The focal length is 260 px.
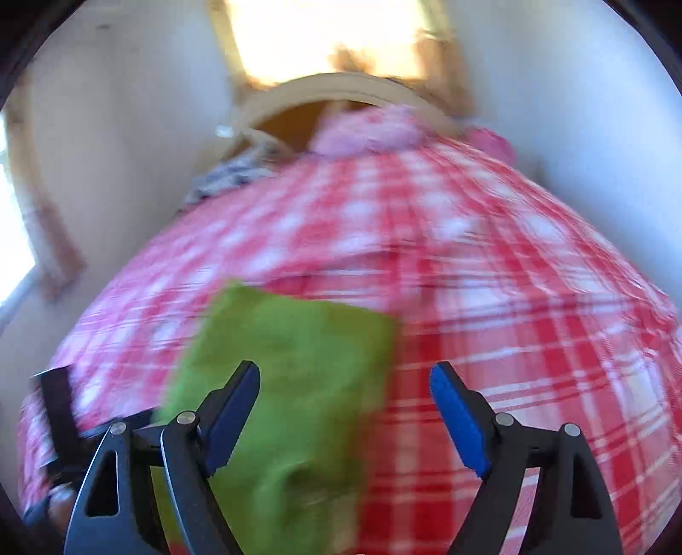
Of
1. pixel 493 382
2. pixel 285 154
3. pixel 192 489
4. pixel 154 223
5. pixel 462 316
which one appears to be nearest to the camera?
pixel 192 489

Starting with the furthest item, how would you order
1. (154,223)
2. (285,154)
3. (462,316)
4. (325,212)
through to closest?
(154,223) > (285,154) > (325,212) > (462,316)

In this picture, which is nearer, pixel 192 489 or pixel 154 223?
pixel 192 489

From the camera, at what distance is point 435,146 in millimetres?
962

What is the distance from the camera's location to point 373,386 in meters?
0.207

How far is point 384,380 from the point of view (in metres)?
0.218

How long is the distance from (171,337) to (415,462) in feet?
1.255

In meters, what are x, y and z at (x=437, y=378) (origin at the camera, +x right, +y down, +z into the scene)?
(0.040, 0.035, 0.102)

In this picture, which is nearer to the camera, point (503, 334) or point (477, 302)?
point (503, 334)

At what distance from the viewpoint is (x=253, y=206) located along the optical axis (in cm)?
80.4

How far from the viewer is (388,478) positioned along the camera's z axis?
0.152m

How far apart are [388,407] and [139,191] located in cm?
237.2

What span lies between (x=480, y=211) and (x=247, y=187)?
3.650 feet

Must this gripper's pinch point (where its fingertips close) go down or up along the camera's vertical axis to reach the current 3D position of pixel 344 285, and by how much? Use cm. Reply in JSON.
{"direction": "up", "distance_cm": 4.8}

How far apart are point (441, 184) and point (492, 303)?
1.379ft

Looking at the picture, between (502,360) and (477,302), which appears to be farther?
(477,302)

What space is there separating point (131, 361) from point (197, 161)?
68.84 inches

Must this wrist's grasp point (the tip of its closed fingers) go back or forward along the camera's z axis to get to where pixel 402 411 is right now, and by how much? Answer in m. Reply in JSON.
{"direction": "forward", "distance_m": 0.068}

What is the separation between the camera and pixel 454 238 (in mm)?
350

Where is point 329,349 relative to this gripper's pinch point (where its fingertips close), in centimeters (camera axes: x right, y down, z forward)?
(-1.3, 1.4, 10.5)

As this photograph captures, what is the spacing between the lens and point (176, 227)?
1.020 meters

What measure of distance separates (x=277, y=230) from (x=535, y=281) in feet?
1.667

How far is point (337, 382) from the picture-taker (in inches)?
8.05

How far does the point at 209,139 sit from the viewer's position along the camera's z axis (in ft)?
4.644

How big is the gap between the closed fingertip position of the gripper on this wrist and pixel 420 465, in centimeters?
10.5

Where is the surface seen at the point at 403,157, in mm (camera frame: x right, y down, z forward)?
(222, -499, 851)

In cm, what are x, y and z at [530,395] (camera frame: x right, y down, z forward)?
(15.6, 8.4, 16.5)
